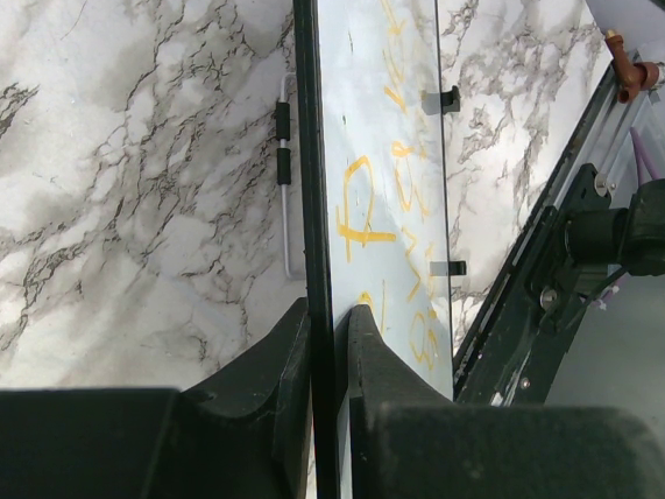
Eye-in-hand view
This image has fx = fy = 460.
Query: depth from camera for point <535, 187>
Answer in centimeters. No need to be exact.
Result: The camera is 51 cm from point <535, 187>.
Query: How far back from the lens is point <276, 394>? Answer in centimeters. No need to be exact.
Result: About 8 cm from the camera.
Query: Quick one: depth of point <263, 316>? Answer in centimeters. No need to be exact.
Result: Depth: 33 cm.
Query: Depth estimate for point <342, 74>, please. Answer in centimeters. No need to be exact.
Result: Close to 15 cm.
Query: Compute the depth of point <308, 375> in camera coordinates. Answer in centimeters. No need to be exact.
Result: 12 cm or so.
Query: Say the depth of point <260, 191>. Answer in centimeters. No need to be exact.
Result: Estimated at 33 cm.
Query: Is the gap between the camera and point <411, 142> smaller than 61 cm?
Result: Yes
